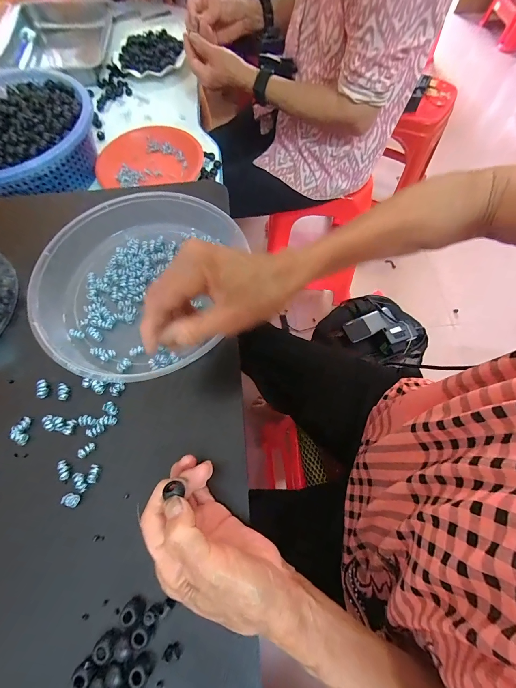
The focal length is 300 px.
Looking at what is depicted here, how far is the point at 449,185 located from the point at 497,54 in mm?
2627

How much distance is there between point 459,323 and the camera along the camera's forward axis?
3.798ft

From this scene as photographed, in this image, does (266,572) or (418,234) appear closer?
(266,572)

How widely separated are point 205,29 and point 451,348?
120.0 cm

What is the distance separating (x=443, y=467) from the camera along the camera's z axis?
23.5cm

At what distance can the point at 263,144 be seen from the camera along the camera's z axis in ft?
2.582

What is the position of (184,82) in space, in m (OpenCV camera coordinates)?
(-0.168, -0.595, 0.673)

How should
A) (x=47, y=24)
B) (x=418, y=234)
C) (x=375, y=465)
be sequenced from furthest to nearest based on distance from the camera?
1. (x=47, y=24)
2. (x=375, y=465)
3. (x=418, y=234)

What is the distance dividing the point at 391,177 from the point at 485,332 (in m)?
0.875

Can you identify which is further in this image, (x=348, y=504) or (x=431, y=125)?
(x=431, y=125)

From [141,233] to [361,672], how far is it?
0.472 meters

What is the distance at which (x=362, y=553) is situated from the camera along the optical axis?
1.102 ft

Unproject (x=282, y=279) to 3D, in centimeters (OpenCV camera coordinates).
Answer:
(1.8, -4.8, 22.0)

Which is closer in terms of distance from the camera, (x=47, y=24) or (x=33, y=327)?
(x=33, y=327)

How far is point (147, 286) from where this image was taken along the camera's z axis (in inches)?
13.63

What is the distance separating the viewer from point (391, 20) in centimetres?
43.7

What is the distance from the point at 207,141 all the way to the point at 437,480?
26.74 inches

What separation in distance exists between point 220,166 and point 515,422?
0.599 metres

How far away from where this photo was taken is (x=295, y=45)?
23.51 inches

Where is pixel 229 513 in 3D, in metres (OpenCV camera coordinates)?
(-0.024, 0.143, 0.250)

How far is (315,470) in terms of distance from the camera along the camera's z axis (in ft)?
1.640

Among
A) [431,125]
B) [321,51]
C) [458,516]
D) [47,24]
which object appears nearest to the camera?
[458,516]

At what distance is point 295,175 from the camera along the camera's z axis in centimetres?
68.9
